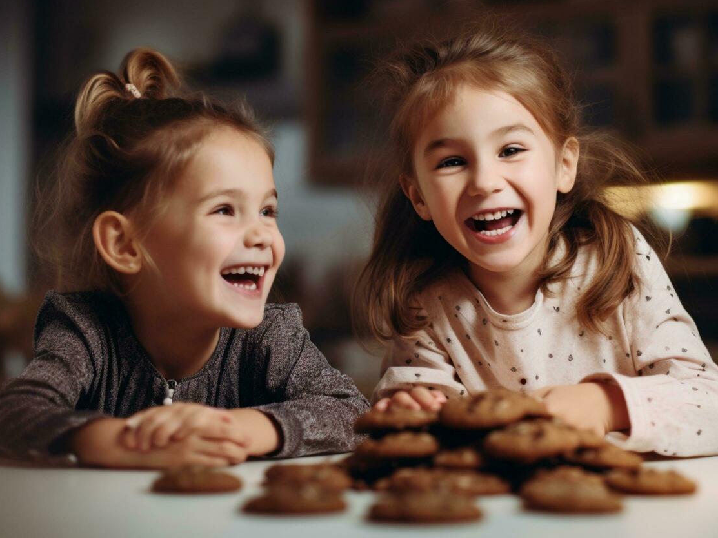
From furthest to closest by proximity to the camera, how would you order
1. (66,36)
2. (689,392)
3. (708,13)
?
(66,36), (708,13), (689,392)

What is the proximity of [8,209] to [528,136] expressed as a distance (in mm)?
4034

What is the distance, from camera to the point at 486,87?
46.0 inches

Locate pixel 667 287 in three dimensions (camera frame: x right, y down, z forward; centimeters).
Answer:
(38, 2, 122)

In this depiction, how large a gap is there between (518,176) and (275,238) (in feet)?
0.95

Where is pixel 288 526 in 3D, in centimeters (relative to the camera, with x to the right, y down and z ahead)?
(-4, 15, 58)

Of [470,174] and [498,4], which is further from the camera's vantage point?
[498,4]

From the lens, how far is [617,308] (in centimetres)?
119

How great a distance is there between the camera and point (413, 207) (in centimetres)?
135

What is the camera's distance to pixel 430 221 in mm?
1353

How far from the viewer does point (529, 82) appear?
120cm

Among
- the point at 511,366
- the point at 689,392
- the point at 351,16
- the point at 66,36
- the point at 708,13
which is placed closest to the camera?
the point at 689,392

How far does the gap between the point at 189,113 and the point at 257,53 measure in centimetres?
314

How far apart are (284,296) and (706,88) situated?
2232mm

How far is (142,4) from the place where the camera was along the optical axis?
15.6 ft

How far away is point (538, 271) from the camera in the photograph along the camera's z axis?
1274 millimetres

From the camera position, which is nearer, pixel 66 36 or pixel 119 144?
pixel 119 144

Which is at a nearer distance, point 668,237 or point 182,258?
point 182,258

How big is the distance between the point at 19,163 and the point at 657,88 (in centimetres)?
299

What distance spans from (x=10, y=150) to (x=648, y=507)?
453 centimetres

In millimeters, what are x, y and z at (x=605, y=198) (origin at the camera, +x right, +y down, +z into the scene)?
(335, -97, 1341)

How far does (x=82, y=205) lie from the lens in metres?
1.23

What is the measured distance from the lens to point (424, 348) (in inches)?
50.9
